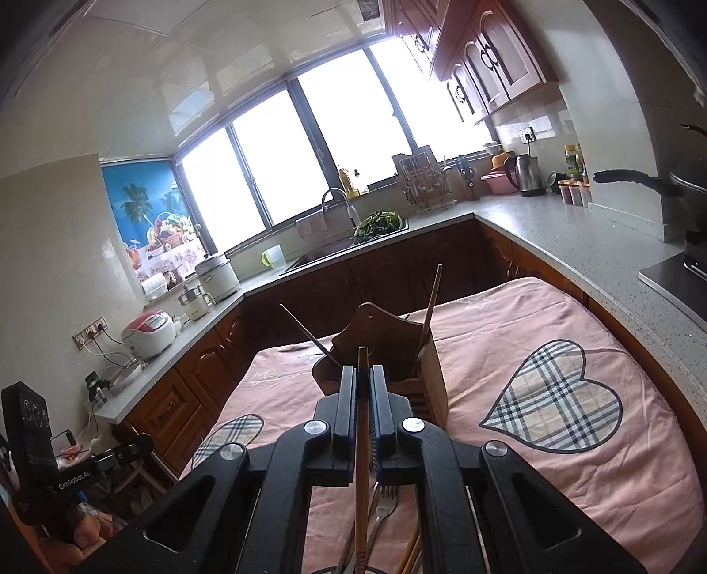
Q1. Next: depth of pixel (579,236) minus depth of pixel (302,419). I need it in metres.
A1. 0.076

Q2. Next: depth of pixel (225,201) minus depth of pixel (527,257). I need it in metres.
A2. 1.434

Q3. Next: depth of pixel (241,193) minus depth of pixel (551,318). I need it in metres.
A3. 1.690

Q4. How far into the scene is pixel (425,273), counting from the camera in metres?
A4. 1.398

